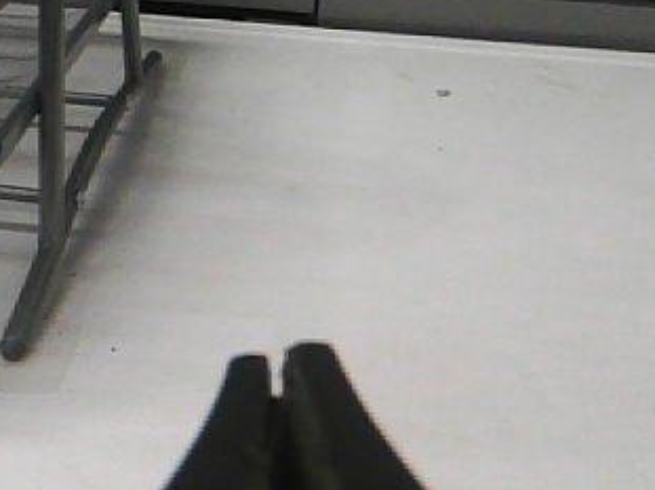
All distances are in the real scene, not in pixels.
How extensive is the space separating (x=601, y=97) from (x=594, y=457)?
0.307 meters

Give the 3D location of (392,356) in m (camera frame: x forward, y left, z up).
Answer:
(0.408, -0.025, -0.043)

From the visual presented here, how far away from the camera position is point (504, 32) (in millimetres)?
682

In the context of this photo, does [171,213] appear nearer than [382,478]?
No

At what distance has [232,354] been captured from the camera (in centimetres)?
40.1

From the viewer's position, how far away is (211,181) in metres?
0.508

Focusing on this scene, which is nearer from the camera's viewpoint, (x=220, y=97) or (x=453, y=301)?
(x=453, y=301)

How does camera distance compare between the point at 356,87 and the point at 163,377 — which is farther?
the point at 356,87

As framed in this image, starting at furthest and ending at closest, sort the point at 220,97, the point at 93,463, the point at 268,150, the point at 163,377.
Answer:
the point at 220,97
the point at 268,150
the point at 163,377
the point at 93,463

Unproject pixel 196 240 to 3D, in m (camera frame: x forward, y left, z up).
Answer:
(0.463, 0.058, 0.002)

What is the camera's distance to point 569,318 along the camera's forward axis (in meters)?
0.438

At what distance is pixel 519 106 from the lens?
0.605m

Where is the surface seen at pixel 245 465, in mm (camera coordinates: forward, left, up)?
(88, 7, -18)

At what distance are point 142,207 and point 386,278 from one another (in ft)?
0.396

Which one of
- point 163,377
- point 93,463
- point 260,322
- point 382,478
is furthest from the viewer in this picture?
point 260,322

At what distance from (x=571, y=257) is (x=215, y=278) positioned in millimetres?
161

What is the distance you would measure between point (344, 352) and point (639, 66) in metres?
0.360

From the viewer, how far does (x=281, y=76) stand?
24.13 inches

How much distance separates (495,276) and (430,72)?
0.699ft

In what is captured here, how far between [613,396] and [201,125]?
0.262 metres

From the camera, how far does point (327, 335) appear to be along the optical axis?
1.364 feet

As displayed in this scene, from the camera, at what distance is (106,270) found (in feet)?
1.438

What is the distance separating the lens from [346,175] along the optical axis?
1.715 ft
